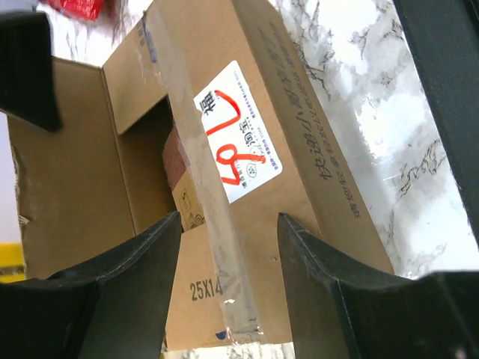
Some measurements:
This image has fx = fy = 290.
**Question:** Estimate depth: the printed label located at x=242, y=147. [centimeters] Just the number.
**Answer:** 16.3

**Question:** Measure how far the box located at x=230, y=65 is from the gripper's fingertips. [centimeters] Just the number.
**Answer:** 9.0

**Question:** how far sideways is the printed label located at x=242, y=147 from the tool tip
[centimeters]
**Answer:** 0.7 to the right

